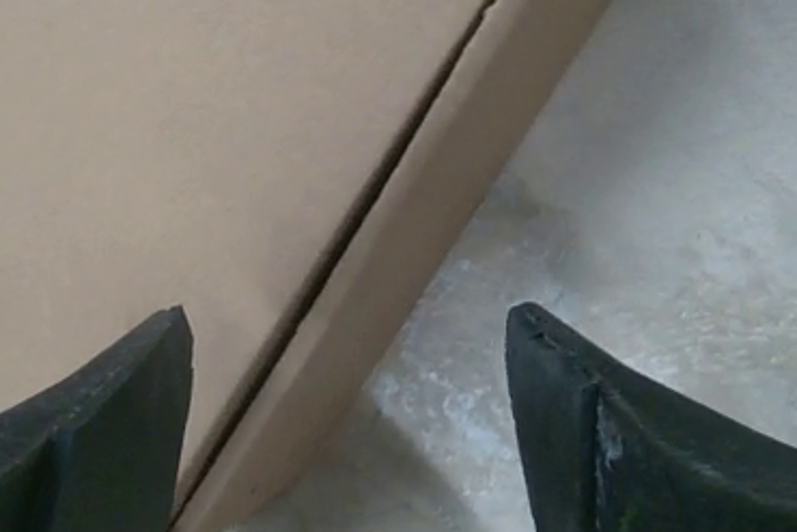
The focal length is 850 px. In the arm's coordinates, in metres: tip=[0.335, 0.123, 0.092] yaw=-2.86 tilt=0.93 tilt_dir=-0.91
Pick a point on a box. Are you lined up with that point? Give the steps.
Box: pixel (72, 16)
Going straight down, the gripper lands at: (486, 276)
Gap right in the image ~ -0.075 m
Gap up in the image ~ 0.061 m
Image right, in the arm's axes = (cos(yaw), sin(yaw)) = (cos(-2.86), sin(-2.86)) = (-0.961, -0.278)
Image up, in the arm's axes = (-sin(yaw), cos(yaw)) = (0.278, -0.961)
Move = gap right * image right + gap up * image up = -0.075 * (-0.961, -0.278) + 0.061 * (0.278, -0.961) = (0.089, -0.038) m
Goal = tip + move = (0.335, 0.123) + (0.089, -0.038) = (0.424, 0.085) m
Length of the move = sqrt(0.089**2 + (-0.038)**2) = 0.097 m
Lined up (within 0.02 m)? 0.097 >= 0.02, so no
